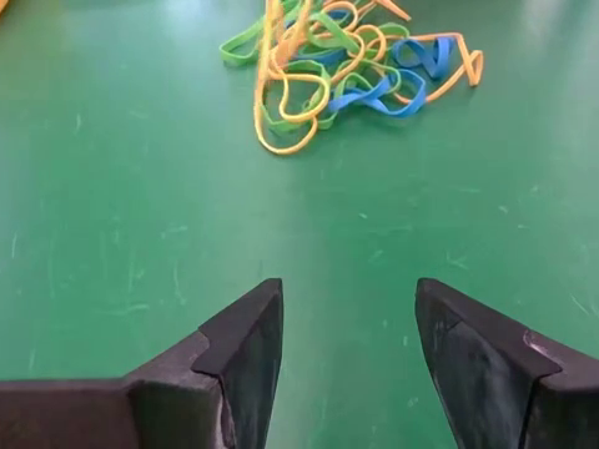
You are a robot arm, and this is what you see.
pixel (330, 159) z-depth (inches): 9
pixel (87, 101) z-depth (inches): 11
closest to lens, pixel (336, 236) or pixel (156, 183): pixel (336, 236)
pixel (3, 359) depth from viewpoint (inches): 7
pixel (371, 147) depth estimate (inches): 9
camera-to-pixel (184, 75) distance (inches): 11
